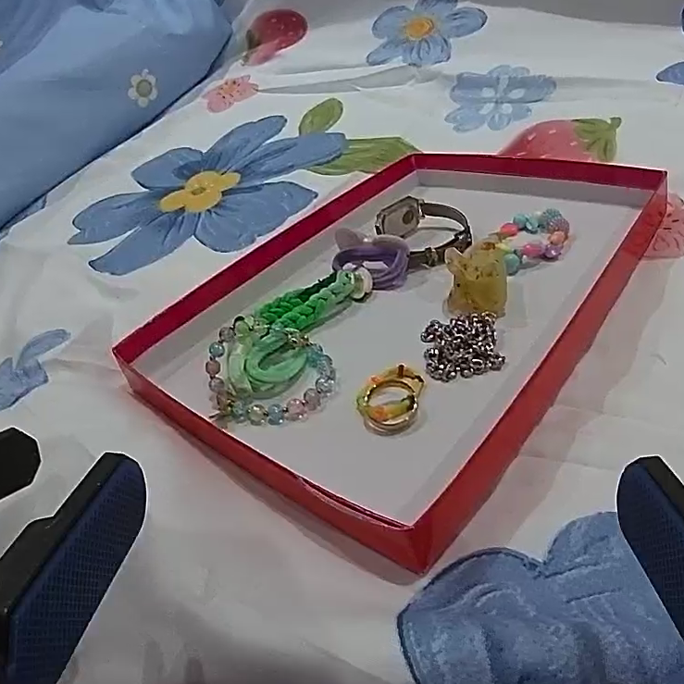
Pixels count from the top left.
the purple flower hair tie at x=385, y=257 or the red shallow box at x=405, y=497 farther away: the purple flower hair tie
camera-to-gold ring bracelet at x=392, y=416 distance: 24 cm
